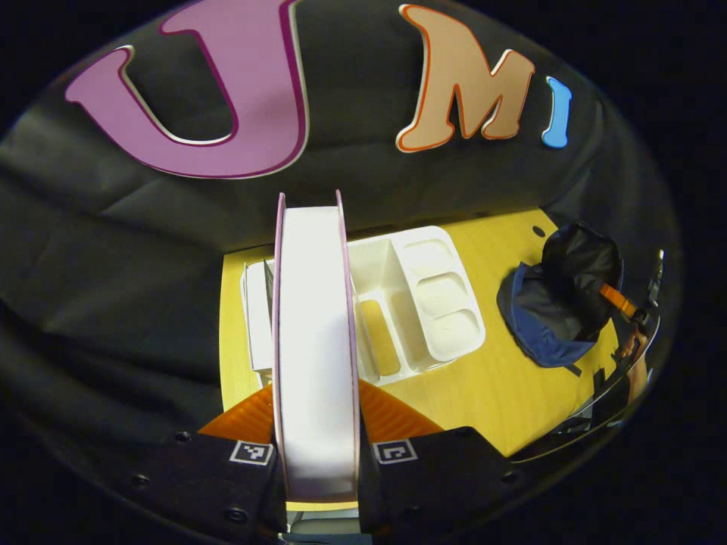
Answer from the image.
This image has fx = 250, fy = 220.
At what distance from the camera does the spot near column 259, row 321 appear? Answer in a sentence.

Measured from the camera, the spot near column 259, row 321 is 24.2 centimeters away.

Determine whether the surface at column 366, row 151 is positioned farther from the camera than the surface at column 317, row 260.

Yes

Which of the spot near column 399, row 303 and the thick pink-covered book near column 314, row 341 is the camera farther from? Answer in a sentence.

When the spot near column 399, row 303 and the thick pink-covered book near column 314, row 341 are compared by camera distance, the farther is the spot near column 399, row 303.

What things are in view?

Gripper, thick book-like object, white organizer tray, dark blue bag, table, dark cloth, colored letters

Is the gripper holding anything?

Yes, it is holding a thick book-like object with pinkish covers.

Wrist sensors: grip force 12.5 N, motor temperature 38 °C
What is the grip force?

12.5 N

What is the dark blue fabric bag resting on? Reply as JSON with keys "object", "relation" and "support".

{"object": "dark blue fabric bag", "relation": "on", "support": "yellow wooden table"}

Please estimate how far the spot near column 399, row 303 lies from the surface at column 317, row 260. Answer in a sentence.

Measured in 3D, the distance from the spot near column 399, row 303 to the surface at column 317, row 260 is 31.5 centimeters.

